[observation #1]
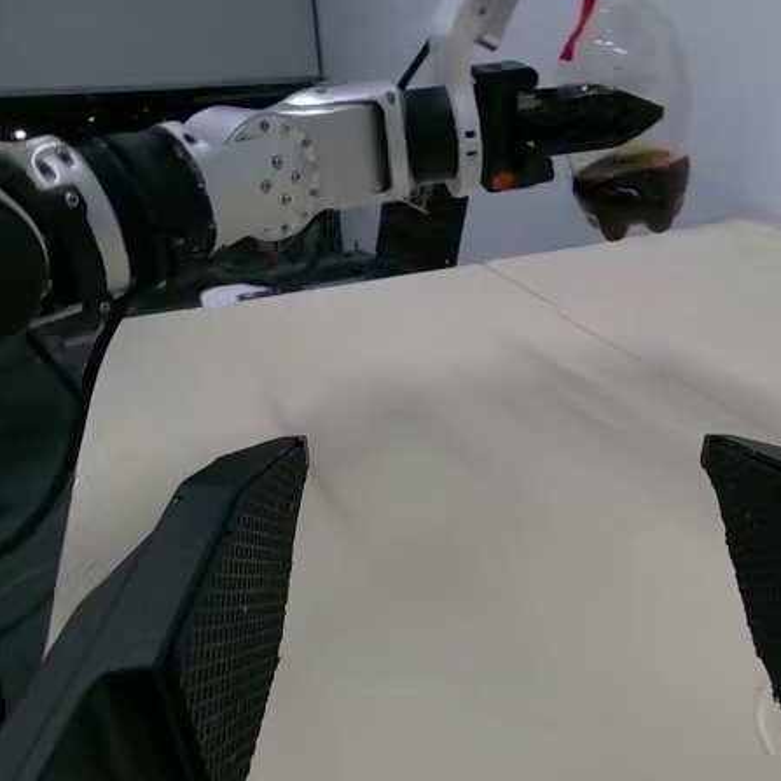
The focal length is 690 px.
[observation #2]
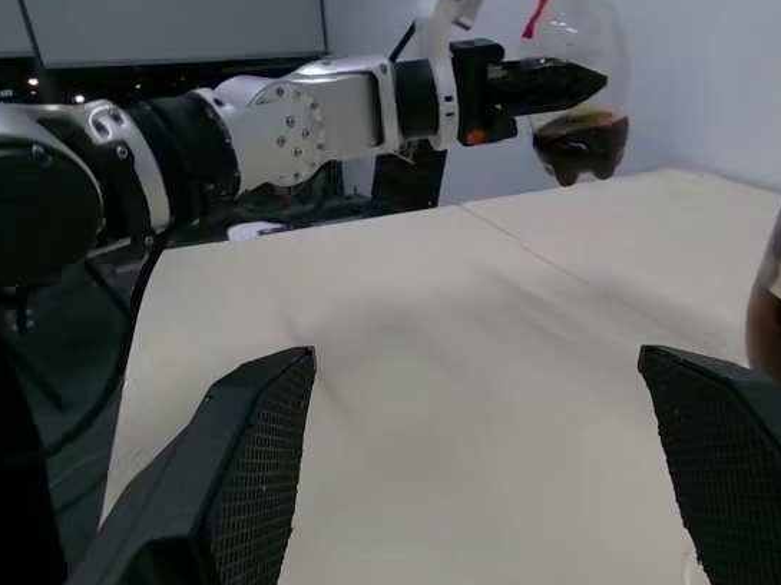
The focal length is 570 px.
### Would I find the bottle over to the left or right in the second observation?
right

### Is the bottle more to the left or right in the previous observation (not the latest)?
right

